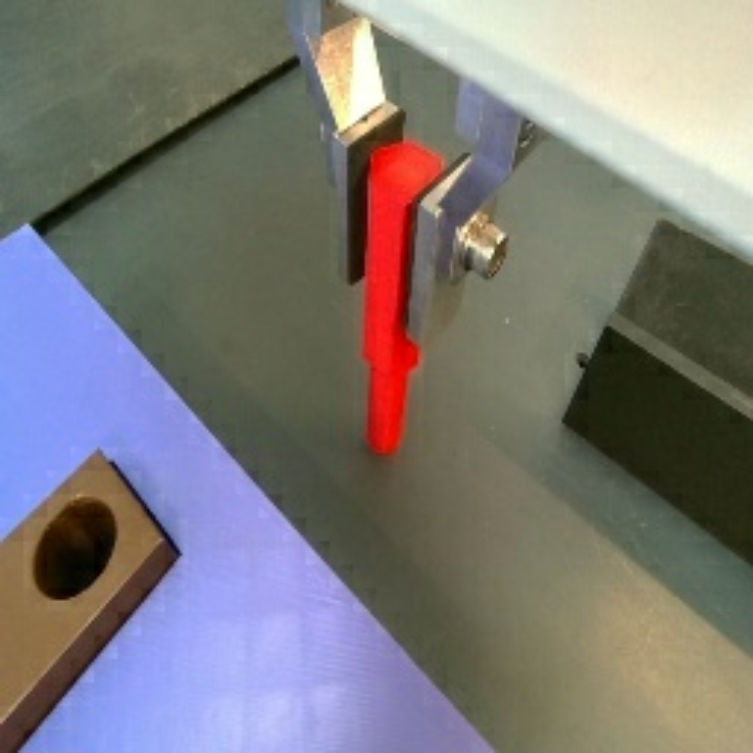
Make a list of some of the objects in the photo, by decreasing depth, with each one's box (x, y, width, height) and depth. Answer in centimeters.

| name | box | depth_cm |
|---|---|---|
| black block | [565, 224, 188, 338] | 16.5 |
| brown block with hole | [0, 453, 176, 300] | 12.5 |
| blue plastic board | [0, 229, 488, 524] | 11.0 |

